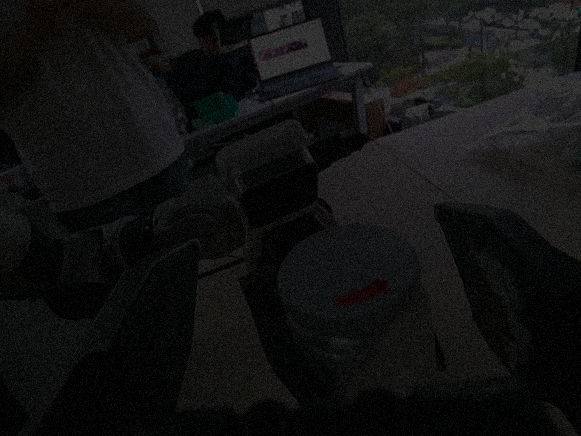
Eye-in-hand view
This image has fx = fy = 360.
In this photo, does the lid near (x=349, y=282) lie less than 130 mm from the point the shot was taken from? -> yes
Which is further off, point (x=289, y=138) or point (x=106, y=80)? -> point (x=106, y=80)
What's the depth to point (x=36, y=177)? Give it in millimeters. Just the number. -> 843
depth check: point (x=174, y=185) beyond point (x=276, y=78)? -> no
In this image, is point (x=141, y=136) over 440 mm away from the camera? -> yes
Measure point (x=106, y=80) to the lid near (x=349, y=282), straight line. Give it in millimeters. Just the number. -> 931
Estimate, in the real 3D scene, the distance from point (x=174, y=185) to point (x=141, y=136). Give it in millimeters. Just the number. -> 149
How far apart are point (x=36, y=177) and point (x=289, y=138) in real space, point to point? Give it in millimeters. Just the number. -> 895
